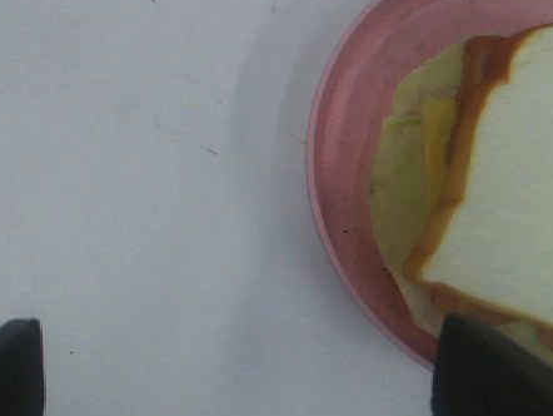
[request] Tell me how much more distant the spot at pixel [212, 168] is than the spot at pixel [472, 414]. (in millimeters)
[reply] 194 millimeters
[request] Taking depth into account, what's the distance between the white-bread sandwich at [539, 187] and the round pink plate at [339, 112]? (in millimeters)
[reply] 95 millimeters
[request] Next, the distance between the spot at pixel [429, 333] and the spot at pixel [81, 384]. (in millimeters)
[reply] 161 millimeters
